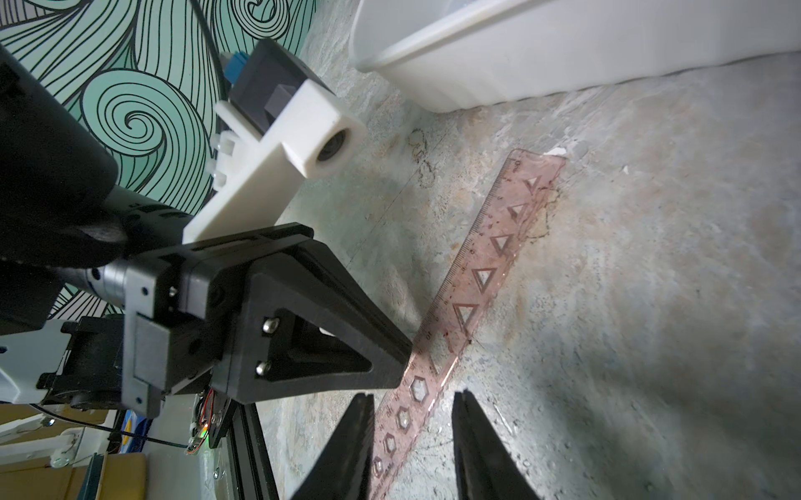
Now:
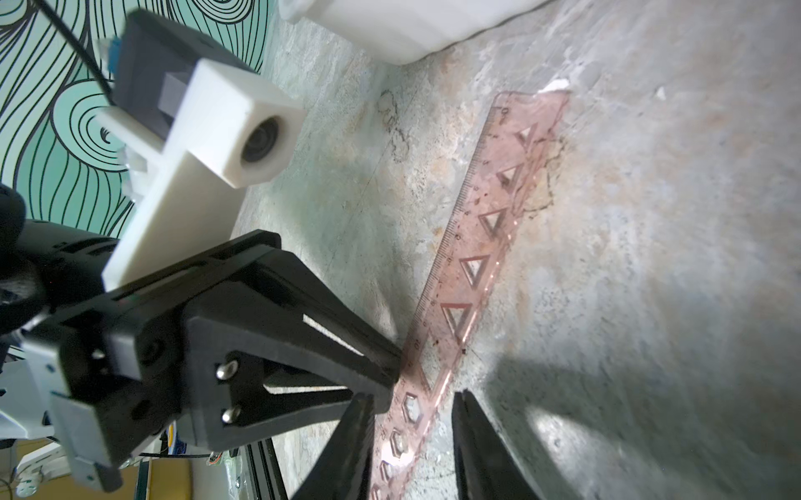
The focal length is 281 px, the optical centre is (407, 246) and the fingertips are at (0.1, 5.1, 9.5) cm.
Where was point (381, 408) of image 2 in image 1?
[393, 385]
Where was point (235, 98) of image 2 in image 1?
[328, 109]
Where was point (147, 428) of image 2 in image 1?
[193, 365]
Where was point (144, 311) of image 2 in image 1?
[218, 262]
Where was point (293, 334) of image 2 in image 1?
[332, 303]
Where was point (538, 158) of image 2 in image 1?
[540, 200]
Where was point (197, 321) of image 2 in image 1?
[260, 277]
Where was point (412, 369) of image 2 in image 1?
[422, 356]
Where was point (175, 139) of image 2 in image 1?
[272, 133]
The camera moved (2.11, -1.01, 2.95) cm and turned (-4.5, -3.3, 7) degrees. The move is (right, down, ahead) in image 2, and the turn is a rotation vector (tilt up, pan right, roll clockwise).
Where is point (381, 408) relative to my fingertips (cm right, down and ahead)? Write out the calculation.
Same point in image 1: (393, 385)
Lens distortion: small
With the camera's turn undone = (393, 385) rotated by (4.5, 3.3, -7) degrees = (425, 358)
Disparity in y = 358 − 408 = -50 px
Pixels from centre = 358 − 246 = 112 px
Depth = (focal length × move down − pixels from centre × move ahead) / disparity = (281 × (-1.01) − 112 × 2.95) / (-50) = (-283.81 − 330.4) / (-50) = -614.21 / (-50) = 12.3 cm
Right of the camera ≈ -1.2 cm
Down from the camera ≈ 6.6 cm
From the fingertips = (right, down, depth) − fingertips = (-1.2, 6.6, 12.3) − (0.1, 5.1, 9.5) = (-1.3, 1.5, 2.8) cm
Is that point where the fingertips would close? no
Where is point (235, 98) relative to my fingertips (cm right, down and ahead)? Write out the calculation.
Same point in image 1: (328, 109)
Lens distortion: small
With the camera's turn undone = (328, 109) rotated by (4.5, 3.3, -7) degrees = (325, 93)
Disparity in x = 325 − 235 = 90 px
Pixels from centre = 325 − 407 = -82 px
Depth = (focal length × move right − pixels from centre × move ahead) / disparity = (281 × 2.11 − (-82) × 2.95) / 90 = (592.91 − (-241.9)) / 90 = 834.81 / 90 = 9.3 cm
Right of the camera ≈ -5.7 cm
Down from the camera ≈ -4.6 cm
From the fingertips = (right, down, depth) − fingertips = (-5.7, -4.6, 9.3) − (0.1, 5.1, 9.5) = (-5.8, -9.7, -0.2) cm
Is that point where the fingertips would close? no
